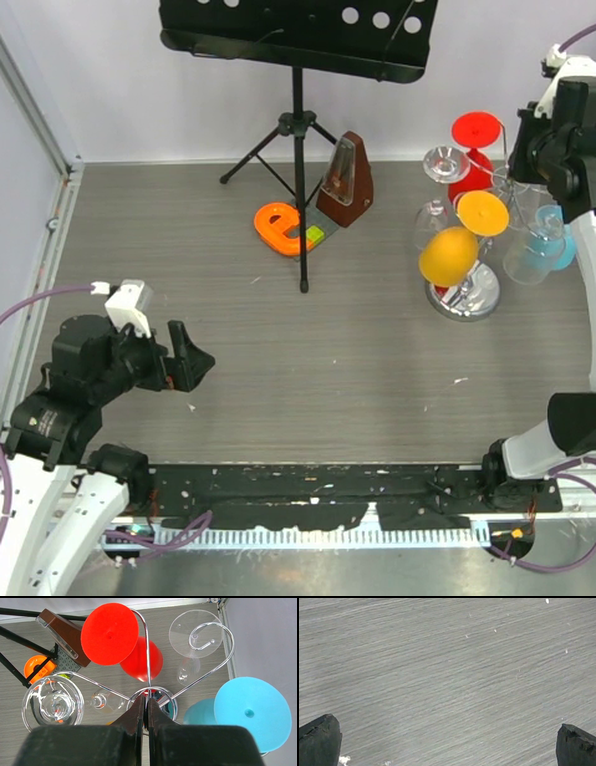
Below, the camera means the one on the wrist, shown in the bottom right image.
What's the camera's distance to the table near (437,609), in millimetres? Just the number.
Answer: 358
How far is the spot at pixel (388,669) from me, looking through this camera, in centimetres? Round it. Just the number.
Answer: 33
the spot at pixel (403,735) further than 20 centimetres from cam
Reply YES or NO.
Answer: YES
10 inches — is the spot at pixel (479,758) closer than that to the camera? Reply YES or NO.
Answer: NO
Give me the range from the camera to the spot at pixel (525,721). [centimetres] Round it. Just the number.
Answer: 38
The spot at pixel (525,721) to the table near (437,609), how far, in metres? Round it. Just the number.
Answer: 0.15
